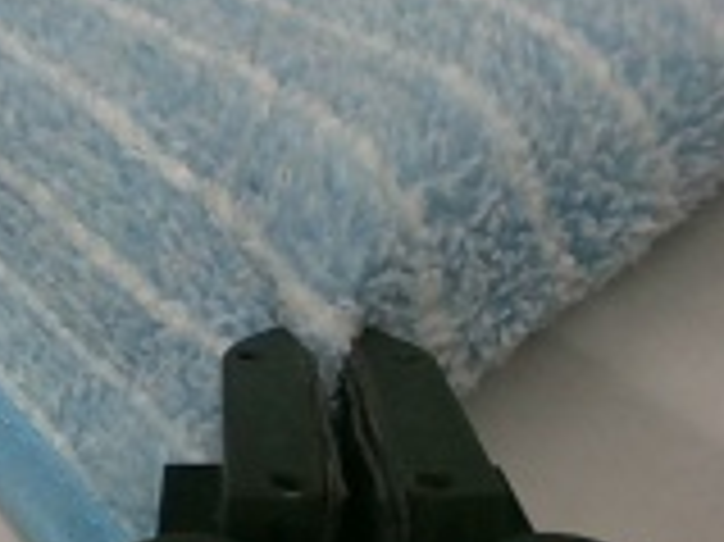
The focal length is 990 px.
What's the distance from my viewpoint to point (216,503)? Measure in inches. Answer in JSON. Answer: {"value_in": 3.1}
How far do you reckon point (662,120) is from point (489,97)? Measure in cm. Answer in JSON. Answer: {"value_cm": 2.3}
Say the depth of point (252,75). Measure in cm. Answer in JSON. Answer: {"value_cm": 12.1}
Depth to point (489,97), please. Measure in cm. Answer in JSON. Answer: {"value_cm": 10.8}
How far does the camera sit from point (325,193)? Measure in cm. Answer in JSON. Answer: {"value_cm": 10.5}
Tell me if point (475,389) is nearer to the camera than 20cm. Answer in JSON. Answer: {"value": true}
